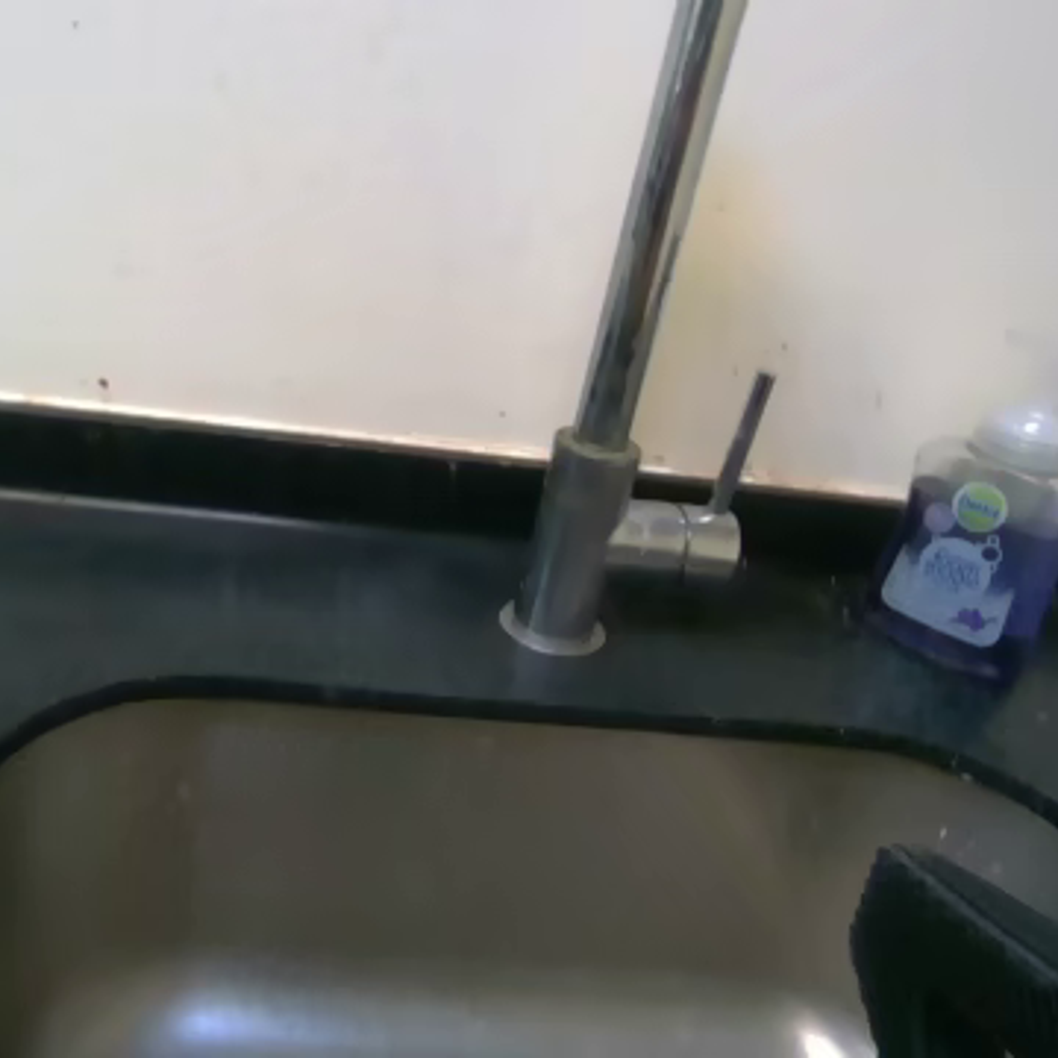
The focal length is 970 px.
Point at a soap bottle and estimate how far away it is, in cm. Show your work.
Pixel: (1003, 512)
Edge pixels: (926, 653), (1051, 403)
Span in pixels = sqrt((1051 - 926)**2 + (653 - 403)**2) = 280 px
Real span ~ 13.4 cm
Distance from the camera = focal length * real span / span in pixels = 970 * 13.4 / 280 = 46.4 cm
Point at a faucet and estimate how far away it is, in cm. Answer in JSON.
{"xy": [601, 533], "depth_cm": 42.6}
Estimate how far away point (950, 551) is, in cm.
48.0
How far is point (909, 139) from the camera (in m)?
0.464
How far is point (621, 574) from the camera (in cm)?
46.8
